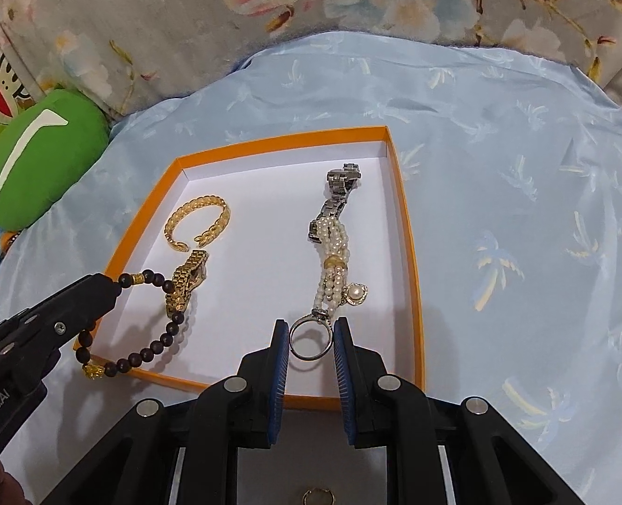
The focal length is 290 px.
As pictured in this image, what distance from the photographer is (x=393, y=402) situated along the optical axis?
6.9 cm

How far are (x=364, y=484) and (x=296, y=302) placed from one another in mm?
109

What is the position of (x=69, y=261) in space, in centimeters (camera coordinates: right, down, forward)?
(-28.5, 0.9, 25.3)

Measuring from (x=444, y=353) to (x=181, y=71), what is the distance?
549 millimetres

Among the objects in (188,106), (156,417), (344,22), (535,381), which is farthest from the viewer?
(188,106)

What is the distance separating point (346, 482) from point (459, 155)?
255 millimetres

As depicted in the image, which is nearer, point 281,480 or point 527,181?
point 281,480

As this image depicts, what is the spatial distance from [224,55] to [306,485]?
0.539m

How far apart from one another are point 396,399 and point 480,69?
0.389m

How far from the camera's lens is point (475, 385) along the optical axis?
0.382 ft

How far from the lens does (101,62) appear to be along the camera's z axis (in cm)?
34.7

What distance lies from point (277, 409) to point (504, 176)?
0.791ft

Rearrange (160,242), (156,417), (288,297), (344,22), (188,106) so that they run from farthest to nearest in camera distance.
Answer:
(188,106) → (344,22) → (160,242) → (288,297) → (156,417)

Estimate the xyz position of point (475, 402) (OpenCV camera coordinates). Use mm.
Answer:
(46, 42, 64)

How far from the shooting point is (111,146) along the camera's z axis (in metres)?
0.398

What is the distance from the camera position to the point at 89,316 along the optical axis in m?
0.098

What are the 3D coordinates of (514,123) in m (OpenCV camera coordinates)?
(0.212, -0.137, 0.225)

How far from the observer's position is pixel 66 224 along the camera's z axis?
1.022ft

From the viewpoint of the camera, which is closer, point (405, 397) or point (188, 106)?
point (405, 397)

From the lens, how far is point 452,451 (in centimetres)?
6.0

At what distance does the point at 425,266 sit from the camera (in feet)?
0.548

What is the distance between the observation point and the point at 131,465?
0.140 ft

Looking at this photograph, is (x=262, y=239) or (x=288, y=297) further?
(x=262, y=239)
